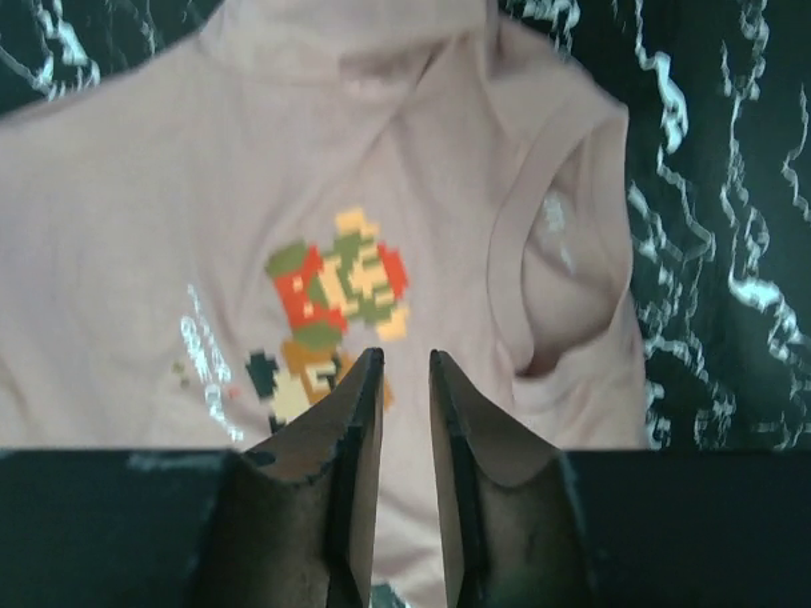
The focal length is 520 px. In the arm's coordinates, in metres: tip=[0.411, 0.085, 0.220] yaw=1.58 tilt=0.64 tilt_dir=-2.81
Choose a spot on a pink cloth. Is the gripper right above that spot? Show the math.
Pink cloth: at (362, 164)
Where the gripper would land: (479, 242)
Offset right in the image ≈ -0.078 m
Offset up in the image ≈ 0.050 m
Image right, in the arm's axes = (cos(yaw), sin(yaw)) = (cos(1.58), sin(1.58)) = (-0.009, 1.000)
Image up, in the arm's axes = (-sin(yaw), cos(yaw)) = (-1.000, -0.009)
Move = offset right * image right + offset up * image up = -0.078 * (-0.009, 1.000) + 0.050 * (-1.000, -0.009) = (-0.049, -0.078) m
Target = tip + move = (0.411, 0.085) + (-0.049, -0.078) = (0.362, 0.007) m
Length of the move = sqrt((-0.049)^2 + (-0.078)^2) = 0.092 m
Lined up (within 0.02 m)? 0.092 >= 0.02, so no
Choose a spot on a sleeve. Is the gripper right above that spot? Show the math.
Sleeve: at (582, 391)
Where the gripper would land: (479, 242)
Offset right in the image ≈ 0.072 m
Offset up in the image ≈ -0.099 m
Image right, in the arm's axes = (cos(yaw), sin(yaw)) = (cos(1.58), sin(1.58)) = (-0.009, 1.000)
Image up, in the arm's axes = (-sin(yaw), cos(yaw)) = (-1.000, -0.009)
Move = offset right * image right + offset up * image up = 0.072 * (-0.009, 1.000) + (-0.099) * (-1.000, -0.009) = (0.098, 0.073) m
Target = tip + move = (0.411, 0.085) + (0.098, 0.073) = (0.509, 0.158) m
Length of the move = sqrt(0.098^2 + 0.073^2) = 0.122 m
Lined up (within 0.02 m)? 0.122 >= 0.02, so no
